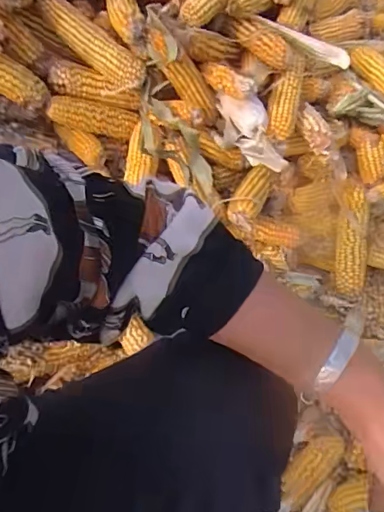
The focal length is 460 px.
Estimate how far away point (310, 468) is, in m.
0.698
